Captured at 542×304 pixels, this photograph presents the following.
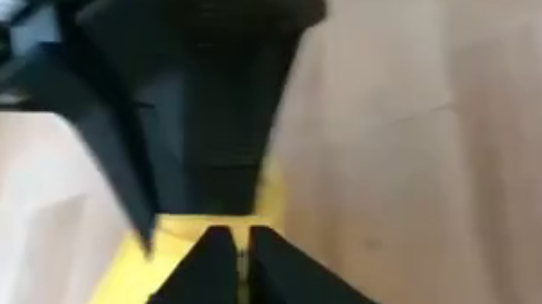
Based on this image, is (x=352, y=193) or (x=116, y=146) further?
(x=352, y=193)

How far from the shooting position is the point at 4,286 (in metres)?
0.30

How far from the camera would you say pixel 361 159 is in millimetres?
207

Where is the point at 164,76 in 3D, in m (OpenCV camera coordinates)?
(-0.025, -0.018, 0.133)

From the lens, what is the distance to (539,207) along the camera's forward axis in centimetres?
16.7

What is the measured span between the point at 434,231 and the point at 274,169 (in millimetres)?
69

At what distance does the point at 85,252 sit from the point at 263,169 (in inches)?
6.19

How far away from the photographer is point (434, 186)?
187mm

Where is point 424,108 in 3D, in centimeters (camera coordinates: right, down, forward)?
(5.0, -1.4, 20.2)

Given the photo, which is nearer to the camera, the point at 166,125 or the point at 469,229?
the point at 166,125

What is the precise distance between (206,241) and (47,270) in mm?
220

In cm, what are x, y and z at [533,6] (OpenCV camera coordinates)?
(8.2, -4.6, 19.7)

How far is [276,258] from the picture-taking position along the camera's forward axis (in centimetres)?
9.1

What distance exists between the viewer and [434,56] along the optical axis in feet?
0.69

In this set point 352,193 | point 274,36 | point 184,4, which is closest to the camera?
point 184,4

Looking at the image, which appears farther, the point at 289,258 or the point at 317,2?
the point at 317,2

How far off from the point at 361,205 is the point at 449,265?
0.118 ft

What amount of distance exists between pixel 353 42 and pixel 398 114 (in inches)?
1.66

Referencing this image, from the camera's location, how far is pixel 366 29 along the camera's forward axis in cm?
23.4

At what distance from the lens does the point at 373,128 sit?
0.691 ft

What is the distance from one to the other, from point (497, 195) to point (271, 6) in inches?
3.42

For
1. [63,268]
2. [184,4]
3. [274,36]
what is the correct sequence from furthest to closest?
[63,268] > [274,36] > [184,4]

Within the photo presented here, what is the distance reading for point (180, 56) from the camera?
0.13 metres
